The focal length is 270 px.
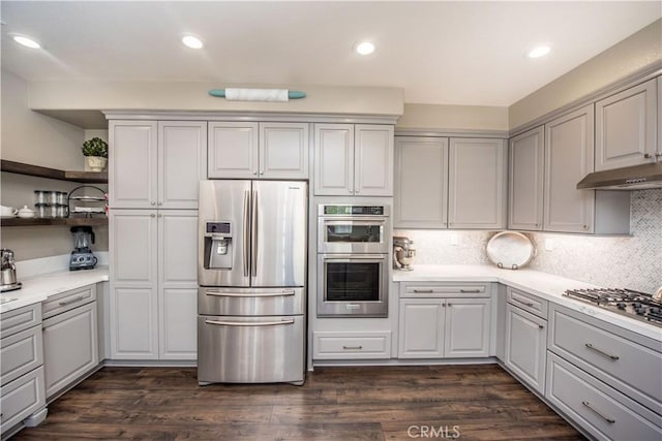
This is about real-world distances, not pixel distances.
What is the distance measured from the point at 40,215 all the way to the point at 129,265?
3.09ft

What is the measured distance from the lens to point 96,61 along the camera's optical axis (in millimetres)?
2182

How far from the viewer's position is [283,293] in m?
2.34

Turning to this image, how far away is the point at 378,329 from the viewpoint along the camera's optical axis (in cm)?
260

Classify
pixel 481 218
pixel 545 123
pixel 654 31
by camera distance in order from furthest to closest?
pixel 481 218 → pixel 545 123 → pixel 654 31

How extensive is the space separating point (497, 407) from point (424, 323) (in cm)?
79

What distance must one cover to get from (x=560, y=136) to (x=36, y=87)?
4.67 m

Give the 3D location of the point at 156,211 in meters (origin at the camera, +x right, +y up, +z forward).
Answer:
(-1.62, 0.09, 2.51)

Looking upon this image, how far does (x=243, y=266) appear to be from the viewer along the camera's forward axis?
2328 millimetres

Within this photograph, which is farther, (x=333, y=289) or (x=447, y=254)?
(x=447, y=254)

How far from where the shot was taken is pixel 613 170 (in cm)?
174

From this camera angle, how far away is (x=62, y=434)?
183 cm

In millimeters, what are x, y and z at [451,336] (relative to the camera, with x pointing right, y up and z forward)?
(1179, -1133, 2637)

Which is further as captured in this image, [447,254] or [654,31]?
[447,254]

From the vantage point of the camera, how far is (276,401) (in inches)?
85.0

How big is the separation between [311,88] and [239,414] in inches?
109

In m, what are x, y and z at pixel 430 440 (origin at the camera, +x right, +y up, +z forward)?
(0.66, -1.47, 1.79)

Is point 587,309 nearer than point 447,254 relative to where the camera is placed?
Yes

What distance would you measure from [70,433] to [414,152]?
143 inches

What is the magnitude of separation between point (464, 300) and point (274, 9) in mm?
2814

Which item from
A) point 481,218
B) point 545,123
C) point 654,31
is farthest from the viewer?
point 481,218

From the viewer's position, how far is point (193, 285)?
2527 mm

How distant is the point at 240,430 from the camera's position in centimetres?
187
